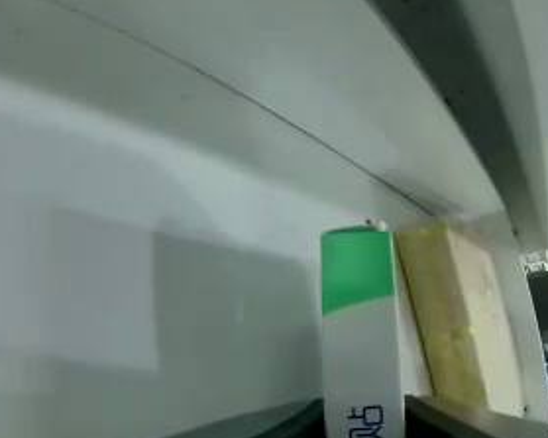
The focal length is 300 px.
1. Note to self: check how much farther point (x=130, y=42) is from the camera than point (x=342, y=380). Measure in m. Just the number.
0.048
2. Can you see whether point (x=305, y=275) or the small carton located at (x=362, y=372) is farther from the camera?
point (x=305, y=275)
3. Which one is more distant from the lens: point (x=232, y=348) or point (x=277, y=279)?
point (x=277, y=279)
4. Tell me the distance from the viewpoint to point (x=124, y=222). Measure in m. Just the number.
0.100
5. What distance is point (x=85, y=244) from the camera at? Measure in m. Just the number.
0.090
